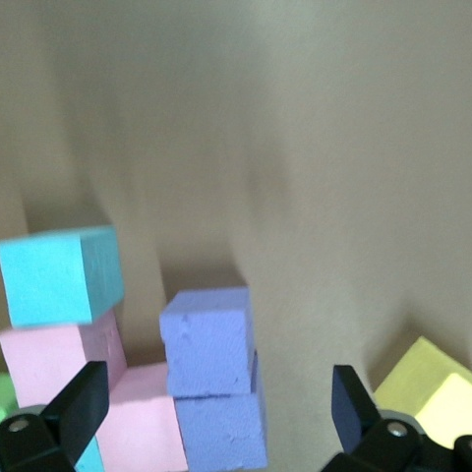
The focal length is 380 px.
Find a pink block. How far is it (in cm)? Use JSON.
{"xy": [43, 358], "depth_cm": 26.6}
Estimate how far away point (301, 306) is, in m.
0.31
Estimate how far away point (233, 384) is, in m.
0.26
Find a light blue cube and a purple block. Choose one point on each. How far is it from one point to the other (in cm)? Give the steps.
Light blue cube: pixel (61, 275), depth ≈ 25.5 cm
Purple block: pixel (206, 324), depth ≈ 25.1 cm
Difference in the image plane ≈ 10.3 cm
Depth difference = 25.5 - 25.1 = 0.4 cm
Straight-line distance = √(difference in the image plane² + depth difference²) = √(10.3² + 0.4²) = 10.3 cm
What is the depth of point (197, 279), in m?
0.31
